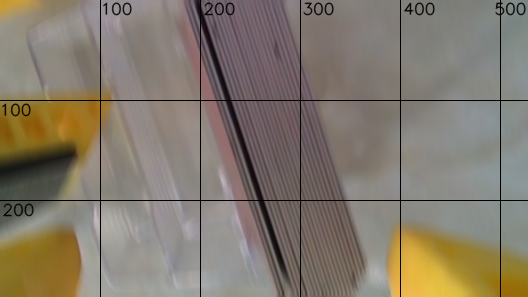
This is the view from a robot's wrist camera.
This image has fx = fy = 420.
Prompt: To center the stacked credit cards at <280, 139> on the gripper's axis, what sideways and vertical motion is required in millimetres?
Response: 11 millimetres right, 18 millimetres up.

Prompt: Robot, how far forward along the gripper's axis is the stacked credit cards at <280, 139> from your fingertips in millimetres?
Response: 16 millimetres.

